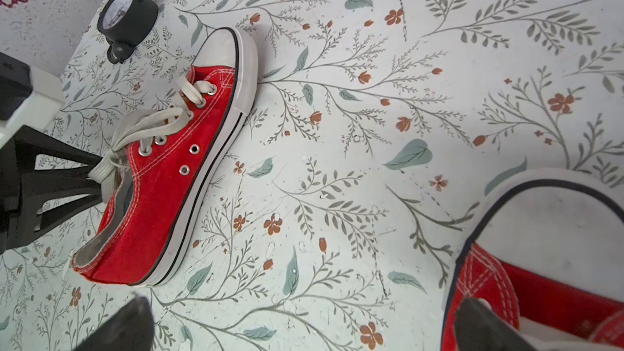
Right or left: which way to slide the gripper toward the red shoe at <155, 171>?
left

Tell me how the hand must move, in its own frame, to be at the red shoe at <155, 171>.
0.129 m left; 0.053 m down; 0.163 m forward

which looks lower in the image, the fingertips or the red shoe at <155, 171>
the fingertips

